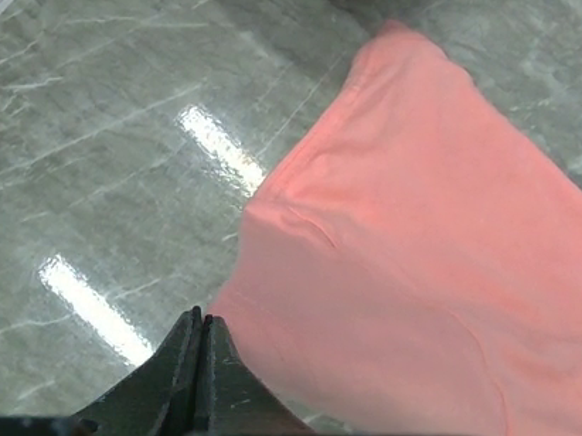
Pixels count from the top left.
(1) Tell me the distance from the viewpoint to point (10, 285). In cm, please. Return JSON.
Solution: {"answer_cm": 34.8}
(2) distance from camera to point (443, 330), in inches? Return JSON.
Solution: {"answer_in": 14.3}
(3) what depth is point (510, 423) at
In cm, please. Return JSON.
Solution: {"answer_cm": 35.6}
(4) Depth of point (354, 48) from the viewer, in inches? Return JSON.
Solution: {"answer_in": 14.8}
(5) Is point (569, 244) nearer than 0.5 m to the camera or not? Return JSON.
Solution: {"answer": true}
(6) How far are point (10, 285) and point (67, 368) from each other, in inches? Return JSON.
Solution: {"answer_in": 2.7}
